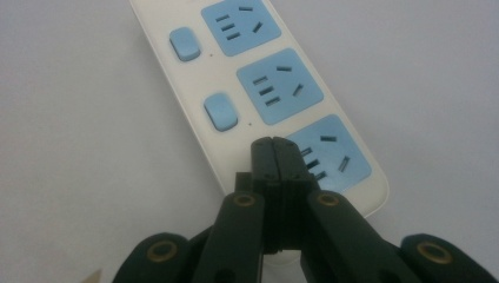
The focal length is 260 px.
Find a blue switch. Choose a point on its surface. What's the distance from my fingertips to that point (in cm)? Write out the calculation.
Where the fingertips would meet: at (269, 156), depth ≈ 11.2 cm
Blue switch: at (219, 111), depth ≈ 11.9 cm
Ahead = object depth − fingertip depth = 11.9 − 11.2 = 0.7 cm
Right of the fingertips ≈ -2.3 cm
Down from the fingertips ≈ -2.0 cm
Total distance = √(ahead² + right² + down²) = √(0.7² + (-2.3)² + (-2.0)²) = 3.1 cm
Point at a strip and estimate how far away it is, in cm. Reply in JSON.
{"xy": [203, 76], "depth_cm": 12.6}
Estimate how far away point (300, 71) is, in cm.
13.0
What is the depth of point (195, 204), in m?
0.137
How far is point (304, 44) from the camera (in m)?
0.169
